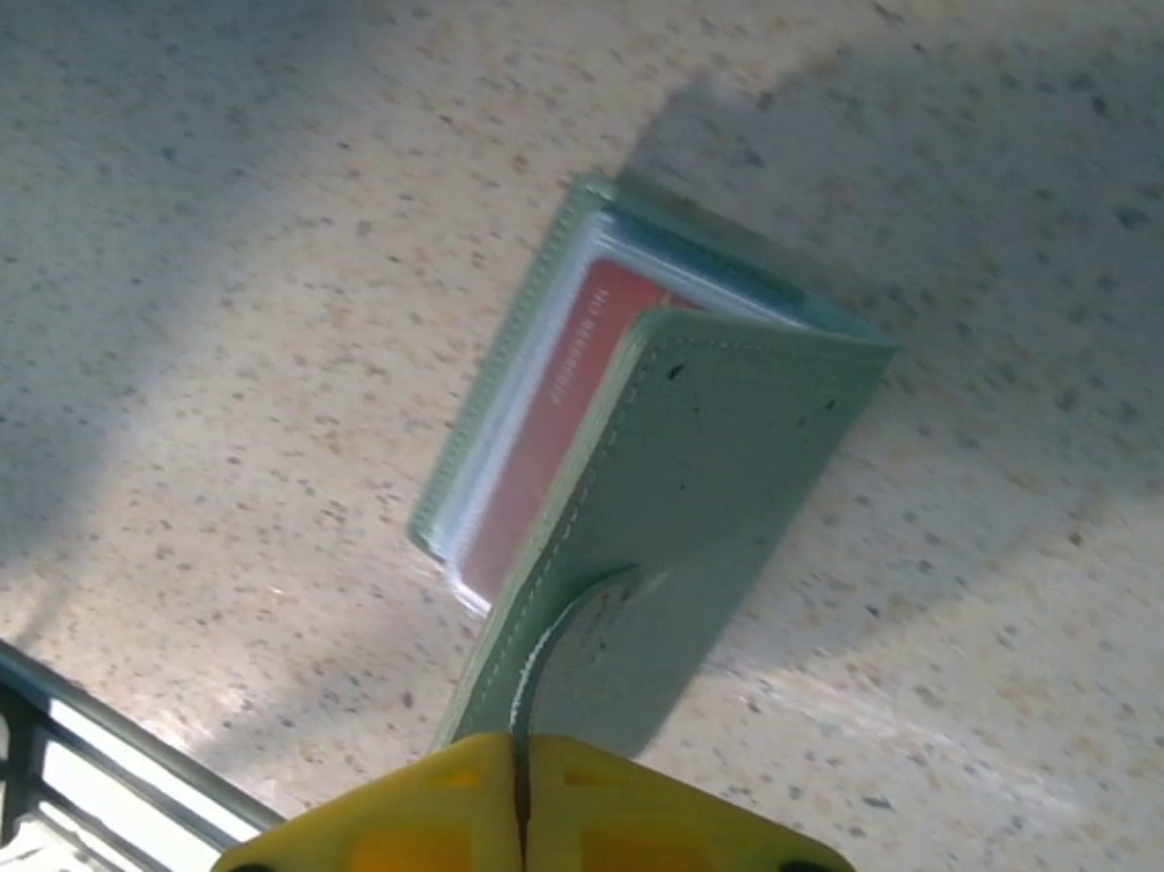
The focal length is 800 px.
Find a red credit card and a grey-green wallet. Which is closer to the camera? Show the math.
Red credit card: pixel (617, 295), depth ≈ 17.2 cm
Grey-green wallet: pixel (654, 495), depth ≈ 11.0 cm
Comparison: 11.0 < 17.2
Answer: grey-green wallet
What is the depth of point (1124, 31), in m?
0.142
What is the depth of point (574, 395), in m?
0.180
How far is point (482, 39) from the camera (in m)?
0.190
